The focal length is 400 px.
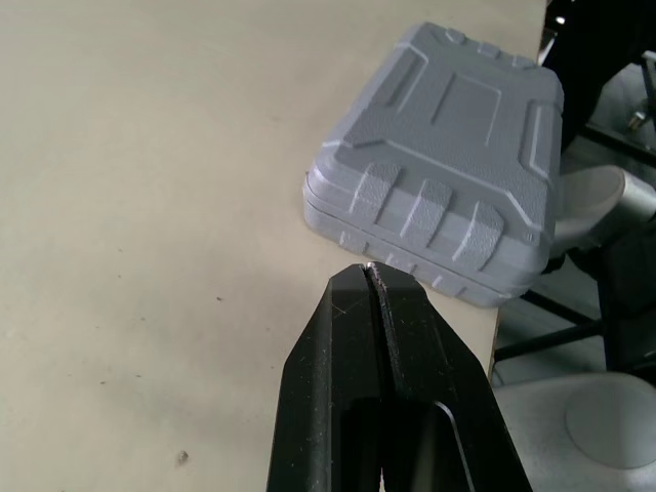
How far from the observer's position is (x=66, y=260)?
0.175 metres

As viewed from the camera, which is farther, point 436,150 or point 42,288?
point 436,150

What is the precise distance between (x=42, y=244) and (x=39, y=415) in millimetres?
76

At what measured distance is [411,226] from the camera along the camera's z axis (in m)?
0.184

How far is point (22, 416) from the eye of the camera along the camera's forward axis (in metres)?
0.136

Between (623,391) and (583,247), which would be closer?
(623,391)

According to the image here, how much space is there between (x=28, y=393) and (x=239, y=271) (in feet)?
0.296

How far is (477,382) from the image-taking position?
6.0 centimetres

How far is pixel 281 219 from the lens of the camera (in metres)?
0.211

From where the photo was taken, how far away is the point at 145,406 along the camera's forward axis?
0.483ft

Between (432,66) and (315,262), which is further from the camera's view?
(432,66)

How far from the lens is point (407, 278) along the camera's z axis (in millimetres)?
82

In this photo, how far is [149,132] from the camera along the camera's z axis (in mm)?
224

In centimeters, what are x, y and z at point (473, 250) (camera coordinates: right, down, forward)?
(6.5, 0.3, 18.0)

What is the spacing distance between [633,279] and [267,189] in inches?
12.69

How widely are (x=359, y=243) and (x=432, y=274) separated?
3.9cm

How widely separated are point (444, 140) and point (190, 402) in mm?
167

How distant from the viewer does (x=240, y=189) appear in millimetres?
216

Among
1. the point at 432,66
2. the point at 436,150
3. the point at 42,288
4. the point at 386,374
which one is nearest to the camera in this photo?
the point at 386,374

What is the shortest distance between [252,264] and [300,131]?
98mm

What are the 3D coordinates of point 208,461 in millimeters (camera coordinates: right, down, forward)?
(-42, 77, 142)

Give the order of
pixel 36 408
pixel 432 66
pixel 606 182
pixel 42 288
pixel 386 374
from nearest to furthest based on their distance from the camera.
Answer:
pixel 386 374 → pixel 36 408 → pixel 42 288 → pixel 432 66 → pixel 606 182

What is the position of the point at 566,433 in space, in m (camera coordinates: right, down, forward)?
(0.163, 0.130, 0.272)
